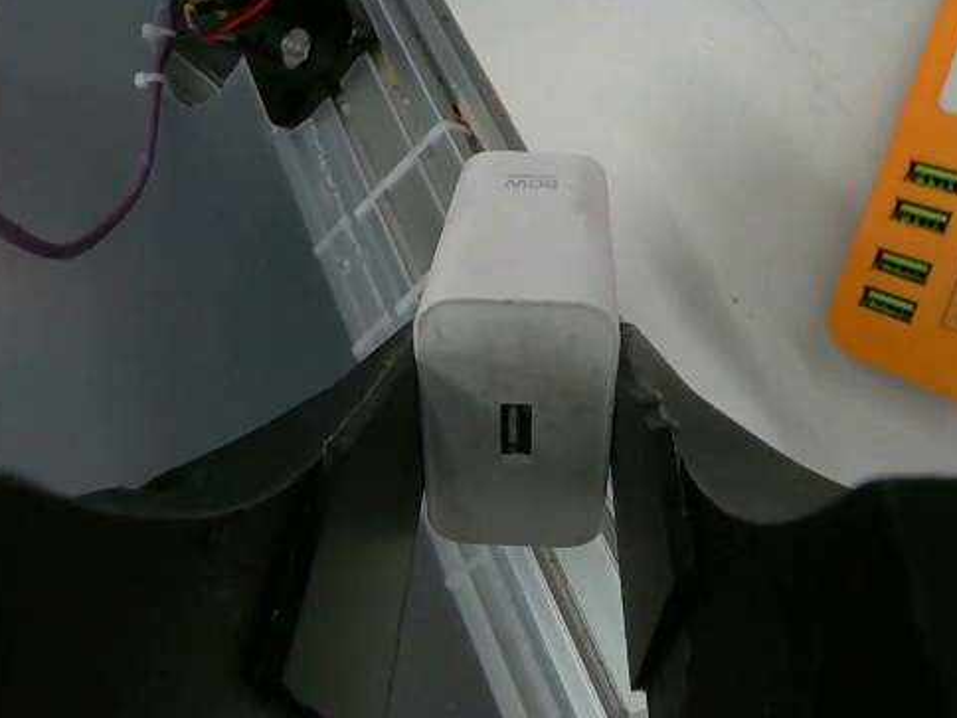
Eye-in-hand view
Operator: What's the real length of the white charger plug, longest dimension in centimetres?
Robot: 7.6 cm
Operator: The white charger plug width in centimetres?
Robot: 3.1 cm
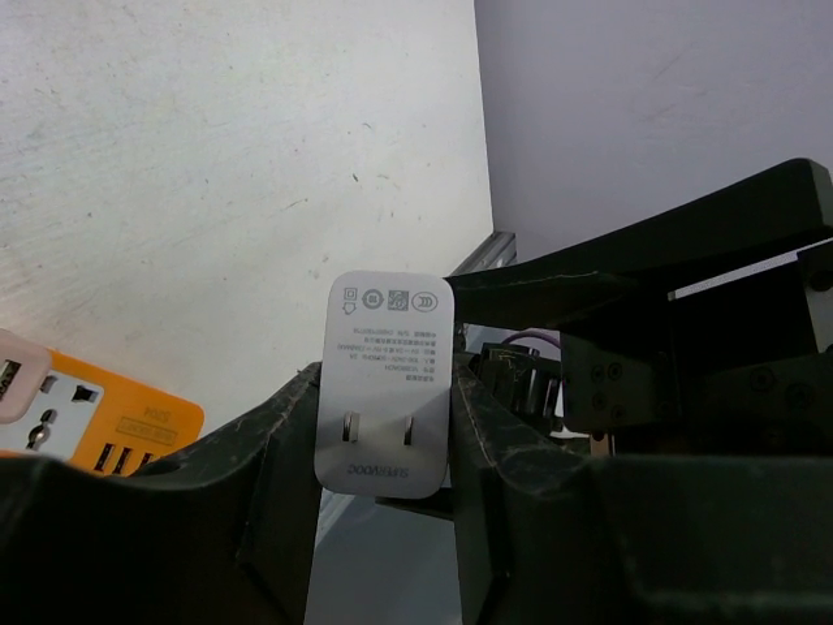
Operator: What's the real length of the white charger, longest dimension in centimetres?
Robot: 5.5 cm
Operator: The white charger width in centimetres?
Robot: 3.2 cm
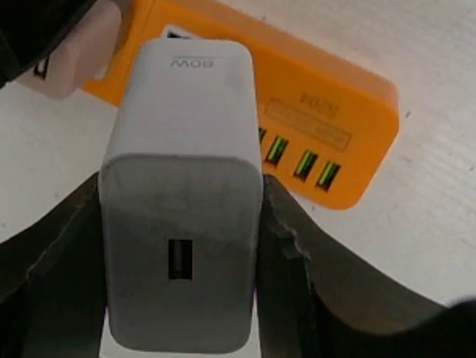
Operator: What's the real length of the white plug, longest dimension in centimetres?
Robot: 7.5 cm
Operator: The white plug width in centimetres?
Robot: 3.2 cm
